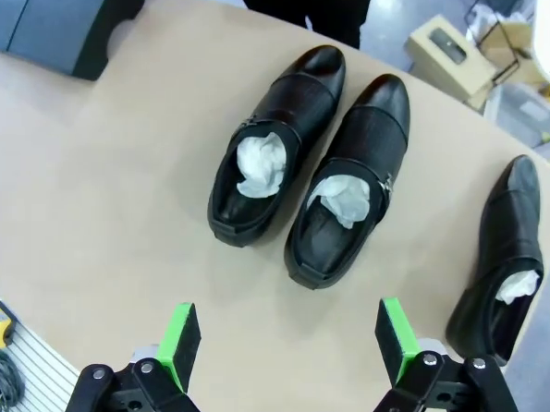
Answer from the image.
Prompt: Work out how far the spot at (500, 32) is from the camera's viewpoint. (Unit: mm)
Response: The spot at (500, 32) sits about 1023mm away.

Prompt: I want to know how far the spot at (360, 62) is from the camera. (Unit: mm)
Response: Approximately 413mm.

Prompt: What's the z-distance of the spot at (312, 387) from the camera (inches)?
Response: About 14.6in.

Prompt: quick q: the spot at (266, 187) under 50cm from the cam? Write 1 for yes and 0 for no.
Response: 1

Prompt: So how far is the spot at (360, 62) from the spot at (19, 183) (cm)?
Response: Looks like 56.1cm.

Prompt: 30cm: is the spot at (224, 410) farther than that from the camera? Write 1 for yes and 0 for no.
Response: 1

